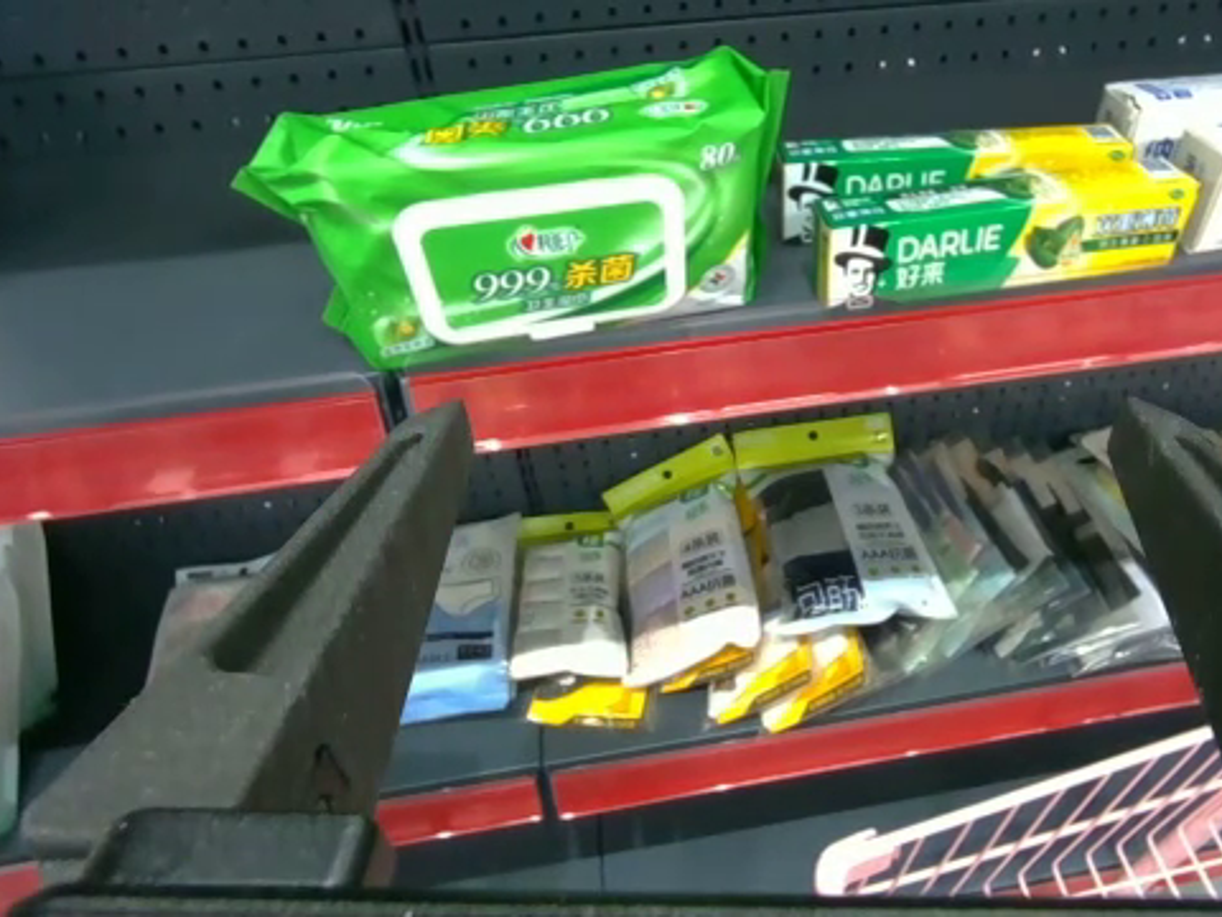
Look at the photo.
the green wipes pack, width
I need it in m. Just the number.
0.110
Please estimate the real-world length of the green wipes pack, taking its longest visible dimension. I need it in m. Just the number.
0.189
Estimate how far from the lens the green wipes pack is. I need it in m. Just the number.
0.345
